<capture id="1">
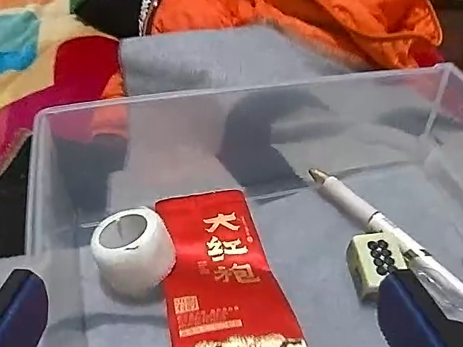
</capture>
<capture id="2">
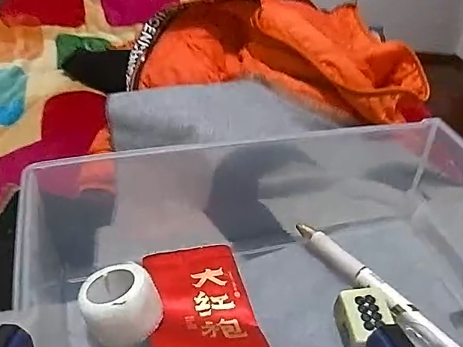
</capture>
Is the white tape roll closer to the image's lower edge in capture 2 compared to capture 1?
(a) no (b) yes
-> b
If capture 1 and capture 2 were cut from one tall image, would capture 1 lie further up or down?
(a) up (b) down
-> b
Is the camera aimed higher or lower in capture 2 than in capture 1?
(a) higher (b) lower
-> a
